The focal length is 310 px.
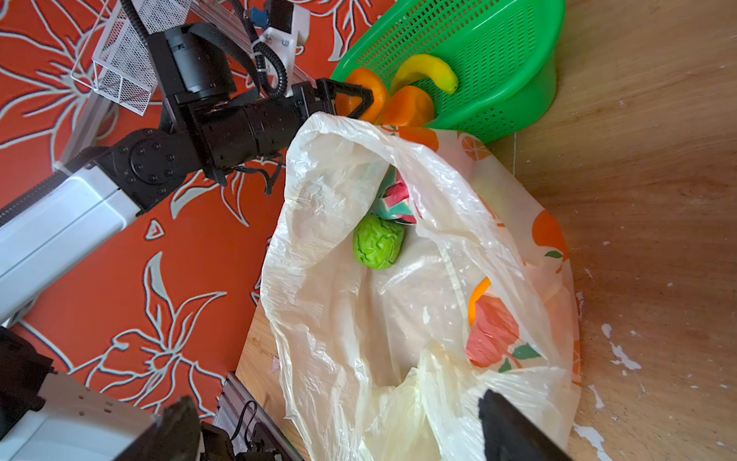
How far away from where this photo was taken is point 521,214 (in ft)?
0.891

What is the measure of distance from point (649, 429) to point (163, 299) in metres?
0.747

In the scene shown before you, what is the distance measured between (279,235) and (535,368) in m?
0.238

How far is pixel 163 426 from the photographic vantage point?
2.88 inches

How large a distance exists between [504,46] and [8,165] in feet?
2.631

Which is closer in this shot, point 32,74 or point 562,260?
point 562,260

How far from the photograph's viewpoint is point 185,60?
27.7 centimetres

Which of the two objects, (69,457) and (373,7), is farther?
(373,7)

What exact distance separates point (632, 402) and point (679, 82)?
0.787 feet

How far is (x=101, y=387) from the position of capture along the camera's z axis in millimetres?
549

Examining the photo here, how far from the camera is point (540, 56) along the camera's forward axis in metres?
0.265

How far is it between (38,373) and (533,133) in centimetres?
56.5

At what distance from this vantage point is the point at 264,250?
775mm

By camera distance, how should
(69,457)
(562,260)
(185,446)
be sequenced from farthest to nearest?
(69,457)
(562,260)
(185,446)

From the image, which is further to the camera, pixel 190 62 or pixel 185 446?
pixel 190 62

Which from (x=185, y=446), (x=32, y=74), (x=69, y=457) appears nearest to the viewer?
(x=185, y=446)

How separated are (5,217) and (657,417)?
0.506 m

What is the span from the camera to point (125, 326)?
57.7 cm

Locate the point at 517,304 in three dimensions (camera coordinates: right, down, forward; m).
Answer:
(0.072, 0.035, 0.159)

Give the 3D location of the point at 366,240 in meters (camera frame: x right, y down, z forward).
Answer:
(-0.005, 0.012, 0.398)

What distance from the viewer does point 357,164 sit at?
0.969ft

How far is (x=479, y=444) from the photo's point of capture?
167mm

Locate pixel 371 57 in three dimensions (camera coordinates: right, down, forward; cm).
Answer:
(0.3, -28.6, 54.9)
